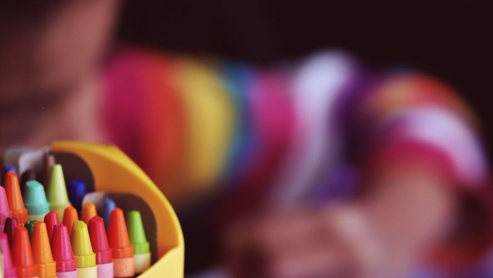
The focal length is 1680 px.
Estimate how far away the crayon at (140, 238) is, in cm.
56.2
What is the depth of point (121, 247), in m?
0.553
